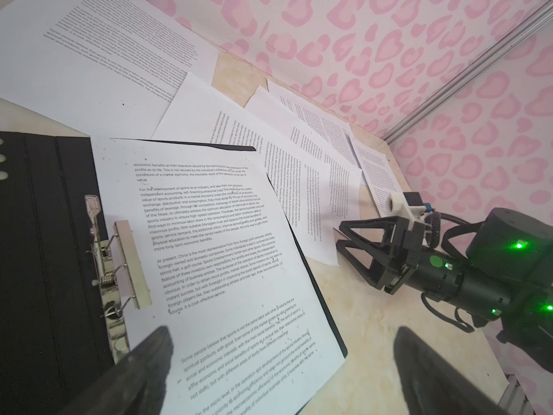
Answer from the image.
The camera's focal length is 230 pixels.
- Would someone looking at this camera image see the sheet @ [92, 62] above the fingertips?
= yes
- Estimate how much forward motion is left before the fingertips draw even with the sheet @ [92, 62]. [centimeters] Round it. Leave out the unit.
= 25
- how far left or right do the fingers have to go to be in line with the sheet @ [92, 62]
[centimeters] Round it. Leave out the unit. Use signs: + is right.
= -21
